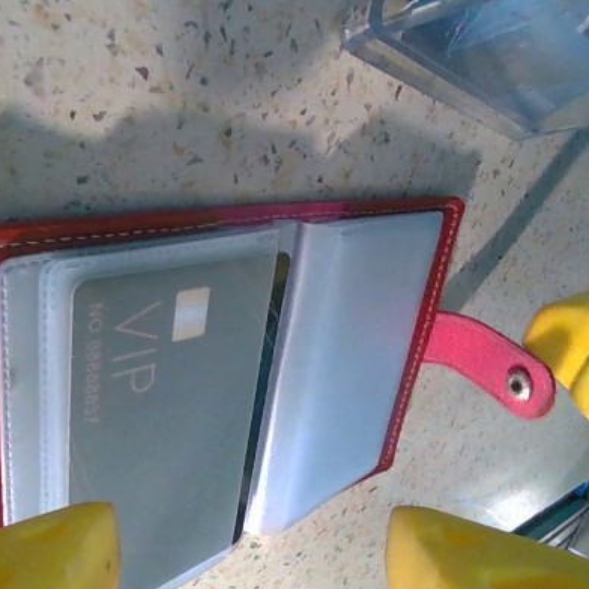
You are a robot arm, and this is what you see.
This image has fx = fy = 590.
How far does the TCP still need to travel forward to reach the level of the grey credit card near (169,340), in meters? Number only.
0.035
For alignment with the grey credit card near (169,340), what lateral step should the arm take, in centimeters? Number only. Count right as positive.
-1.7
